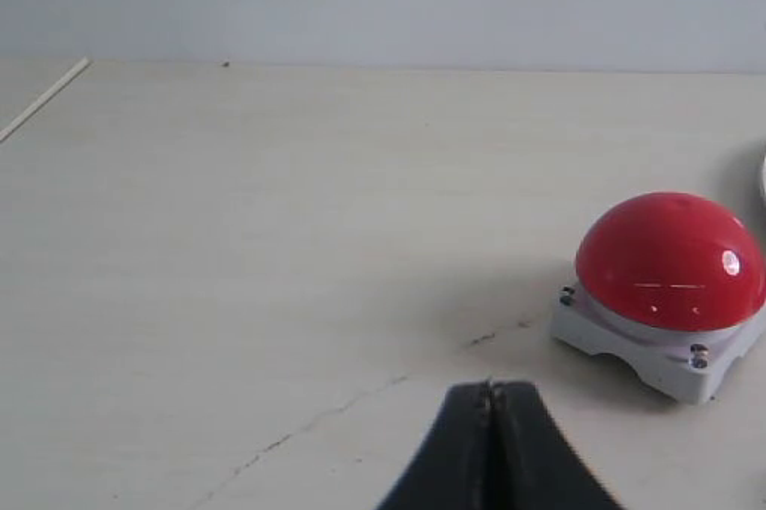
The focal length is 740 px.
Question: With a gradient filter shading the upper part of the frame, which of the thin crack near [305, 427] or the red button near [671, 263] receives heavier shading?
Answer: the red button

Question: Suppose the red button near [671, 263] were carried across to the other side of the gripper. Would the gripper then be to the left of it, as the camera sees it?
Answer: no

Question: Which image direction, right or left, takes a centred tool away from the red button near [671, 263]?
Answer: left

Question: Scanning this photo from bottom to top, which do you reach first, the red button near [671, 263] or the thin crack near [305, 427]?
Answer: the thin crack

